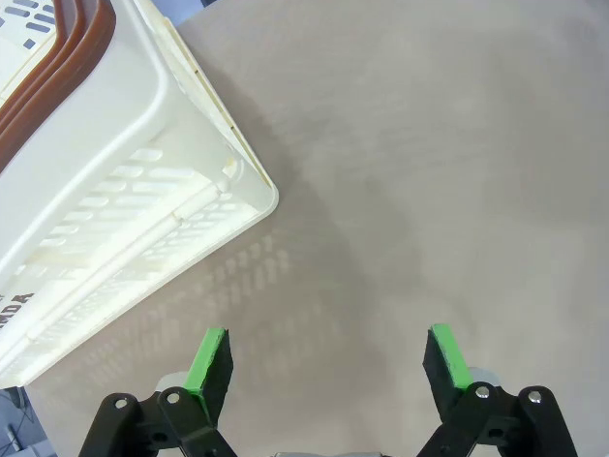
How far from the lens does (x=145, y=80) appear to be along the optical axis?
0.301 ft

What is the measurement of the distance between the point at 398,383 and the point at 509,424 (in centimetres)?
16.4

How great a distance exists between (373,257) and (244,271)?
0.319ft

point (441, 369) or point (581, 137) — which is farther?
point (581, 137)

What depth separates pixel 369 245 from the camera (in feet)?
0.823

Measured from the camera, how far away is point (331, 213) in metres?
0.259

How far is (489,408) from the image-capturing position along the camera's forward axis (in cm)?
8.1

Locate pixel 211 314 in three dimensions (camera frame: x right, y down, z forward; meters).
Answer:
(-0.073, 0.067, 0.264)

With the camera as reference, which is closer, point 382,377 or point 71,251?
point 71,251

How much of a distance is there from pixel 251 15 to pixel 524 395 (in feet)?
1.183

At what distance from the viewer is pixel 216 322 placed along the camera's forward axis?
262 mm

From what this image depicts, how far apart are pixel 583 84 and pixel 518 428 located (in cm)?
32.1

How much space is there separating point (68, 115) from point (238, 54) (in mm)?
252

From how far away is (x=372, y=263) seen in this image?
0.249 metres

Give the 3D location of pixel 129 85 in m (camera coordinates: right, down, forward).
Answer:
(-0.051, -0.042, 0.088)

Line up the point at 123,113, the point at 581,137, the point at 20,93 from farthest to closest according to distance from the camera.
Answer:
1. the point at 581,137
2. the point at 123,113
3. the point at 20,93

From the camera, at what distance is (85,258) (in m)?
0.166

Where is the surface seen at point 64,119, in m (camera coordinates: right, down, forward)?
(-0.067, -0.031, 0.079)

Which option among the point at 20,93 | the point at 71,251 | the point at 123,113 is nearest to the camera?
the point at 20,93

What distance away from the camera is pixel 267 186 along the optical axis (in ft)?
0.818

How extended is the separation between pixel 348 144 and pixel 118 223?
17.6cm

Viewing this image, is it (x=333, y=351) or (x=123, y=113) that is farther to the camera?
(x=333, y=351)

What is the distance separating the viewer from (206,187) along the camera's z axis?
17.3cm
